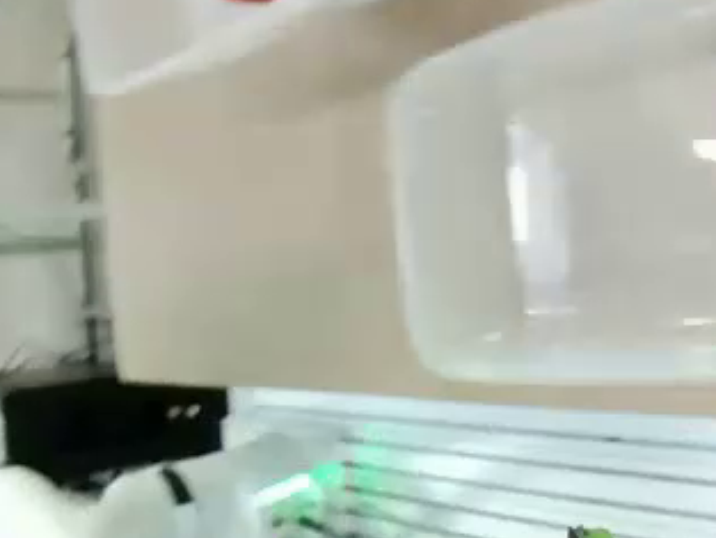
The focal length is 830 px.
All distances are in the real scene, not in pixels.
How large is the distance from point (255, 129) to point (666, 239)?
1.494ft

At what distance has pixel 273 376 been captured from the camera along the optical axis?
2.757ft

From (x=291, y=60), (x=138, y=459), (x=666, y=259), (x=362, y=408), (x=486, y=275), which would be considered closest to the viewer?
(x=666, y=259)

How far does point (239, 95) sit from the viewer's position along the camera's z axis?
2.811 feet

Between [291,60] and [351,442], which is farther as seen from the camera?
[351,442]

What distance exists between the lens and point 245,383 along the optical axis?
87.7 centimetres

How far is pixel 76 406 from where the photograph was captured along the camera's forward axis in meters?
1.963

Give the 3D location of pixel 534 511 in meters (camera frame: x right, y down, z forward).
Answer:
(0.177, 0.236, 0.786)

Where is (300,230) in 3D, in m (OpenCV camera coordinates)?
(-0.054, -0.038, 0.795)

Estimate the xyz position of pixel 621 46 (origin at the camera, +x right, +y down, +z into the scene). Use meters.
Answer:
(0.175, -0.150, 0.526)

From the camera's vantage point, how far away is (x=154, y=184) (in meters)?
0.995

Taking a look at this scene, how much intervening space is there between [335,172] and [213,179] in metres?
0.196

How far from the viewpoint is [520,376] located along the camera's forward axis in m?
0.500

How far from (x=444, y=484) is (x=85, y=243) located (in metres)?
2.611

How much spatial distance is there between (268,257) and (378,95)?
8.42 inches

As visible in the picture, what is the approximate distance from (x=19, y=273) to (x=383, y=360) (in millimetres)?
2785

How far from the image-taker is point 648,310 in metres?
0.537

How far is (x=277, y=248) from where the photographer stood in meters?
0.824

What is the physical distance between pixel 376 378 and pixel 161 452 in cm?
155.3

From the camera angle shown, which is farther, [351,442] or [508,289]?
[351,442]

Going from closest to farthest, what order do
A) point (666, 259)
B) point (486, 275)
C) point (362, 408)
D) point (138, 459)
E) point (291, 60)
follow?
1. point (666, 259)
2. point (486, 275)
3. point (291, 60)
4. point (362, 408)
5. point (138, 459)

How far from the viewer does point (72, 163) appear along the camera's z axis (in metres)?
3.305

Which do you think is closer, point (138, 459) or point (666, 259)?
point (666, 259)
